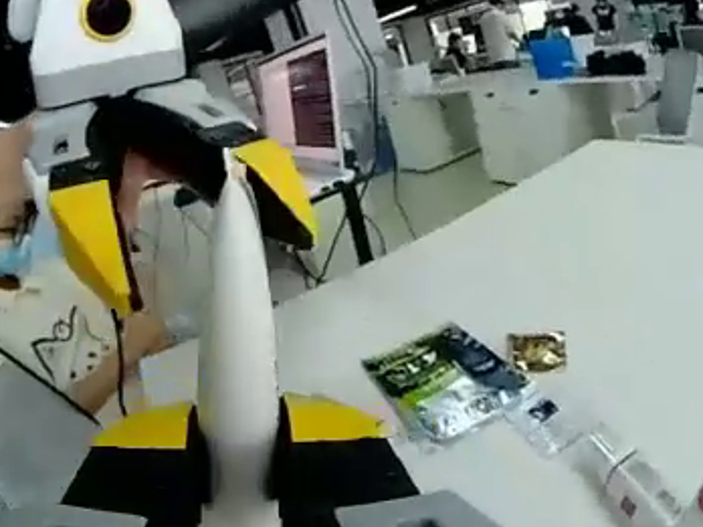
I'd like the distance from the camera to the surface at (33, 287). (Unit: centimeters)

Approximately 68.7cm

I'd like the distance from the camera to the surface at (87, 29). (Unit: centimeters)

Approximately 14.1cm

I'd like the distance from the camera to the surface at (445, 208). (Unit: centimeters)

Approximately 291.3cm

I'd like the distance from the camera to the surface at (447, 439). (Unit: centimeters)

Approximately 34.0cm

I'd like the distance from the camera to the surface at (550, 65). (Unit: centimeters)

Approximately 237.6cm

